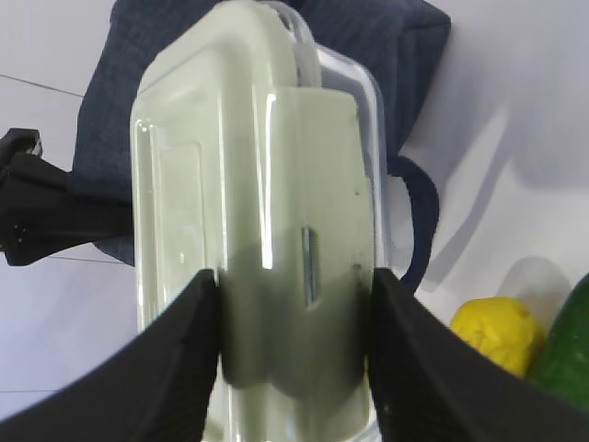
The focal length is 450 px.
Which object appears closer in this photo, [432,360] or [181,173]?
[432,360]

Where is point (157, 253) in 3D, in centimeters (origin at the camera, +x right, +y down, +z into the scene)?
(-4.9, 1.7, 15.8)

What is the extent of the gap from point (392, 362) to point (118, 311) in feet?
4.17

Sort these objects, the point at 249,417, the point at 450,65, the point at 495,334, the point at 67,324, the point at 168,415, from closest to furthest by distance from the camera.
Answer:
1. the point at 168,415
2. the point at 249,417
3. the point at 495,334
4. the point at 450,65
5. the point at 67,324

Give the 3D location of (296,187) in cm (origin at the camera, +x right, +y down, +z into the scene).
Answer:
(0.0, -0.4, 9.7)

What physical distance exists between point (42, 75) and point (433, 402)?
3.371ft

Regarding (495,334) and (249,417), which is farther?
(495,334)

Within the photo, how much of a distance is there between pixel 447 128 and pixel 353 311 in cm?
24.8

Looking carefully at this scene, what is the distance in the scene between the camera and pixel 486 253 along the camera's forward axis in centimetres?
27.3

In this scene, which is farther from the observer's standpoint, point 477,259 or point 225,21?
point 477,259

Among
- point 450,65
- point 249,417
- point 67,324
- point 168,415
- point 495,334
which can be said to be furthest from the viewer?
point 67,324

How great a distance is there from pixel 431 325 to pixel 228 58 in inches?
2.90

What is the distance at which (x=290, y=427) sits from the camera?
0.325 ft

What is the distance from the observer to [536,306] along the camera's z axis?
24.0 centimetres

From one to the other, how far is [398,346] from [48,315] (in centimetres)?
126.6

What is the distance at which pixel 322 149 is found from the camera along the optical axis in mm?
100

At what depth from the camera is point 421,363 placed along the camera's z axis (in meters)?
0.08

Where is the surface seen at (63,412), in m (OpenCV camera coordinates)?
(-0.032, 0.029, 0.062)

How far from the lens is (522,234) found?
0.26 m

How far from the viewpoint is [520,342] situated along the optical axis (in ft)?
0.68

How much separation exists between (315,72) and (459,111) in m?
0.24

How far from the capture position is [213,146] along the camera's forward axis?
0.11 m

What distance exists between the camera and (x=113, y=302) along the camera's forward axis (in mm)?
1218
